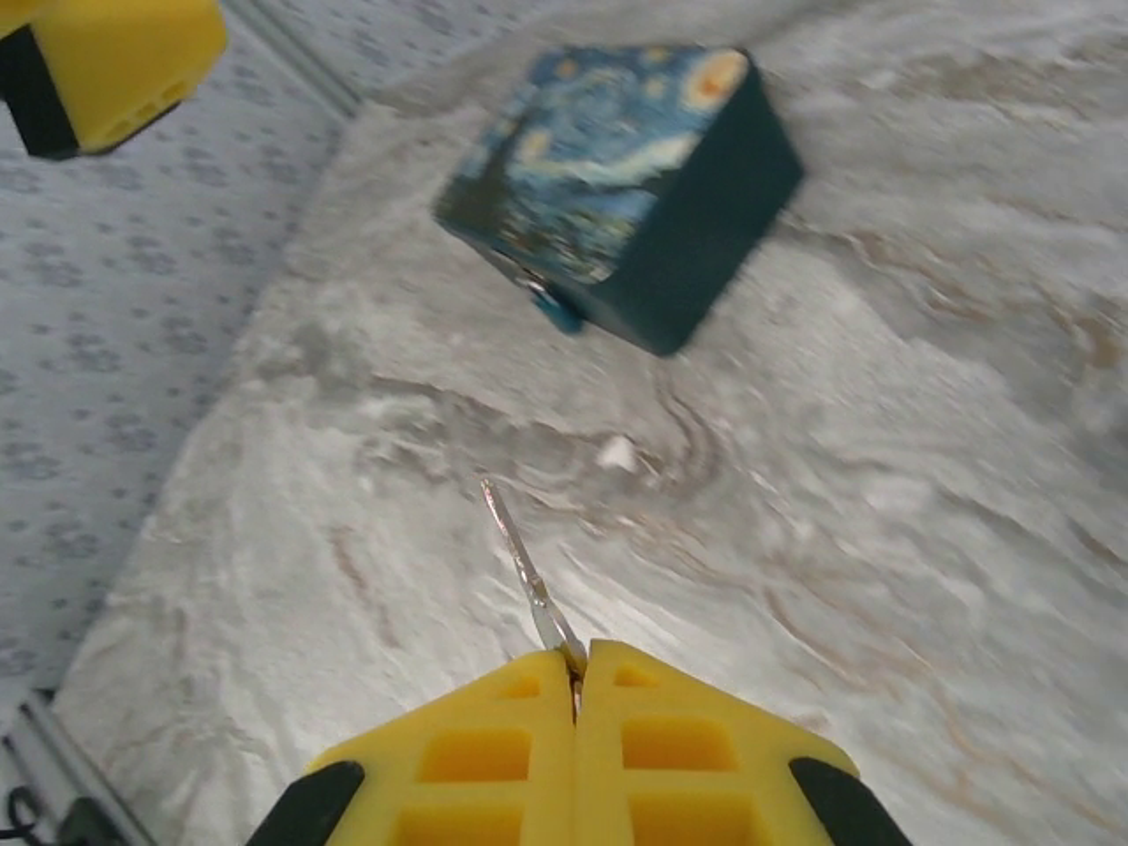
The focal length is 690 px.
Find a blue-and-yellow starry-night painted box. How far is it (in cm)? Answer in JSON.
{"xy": [621, 189], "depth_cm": 31.4}
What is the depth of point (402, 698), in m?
0.362
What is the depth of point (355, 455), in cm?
49.0
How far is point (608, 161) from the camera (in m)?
0.329
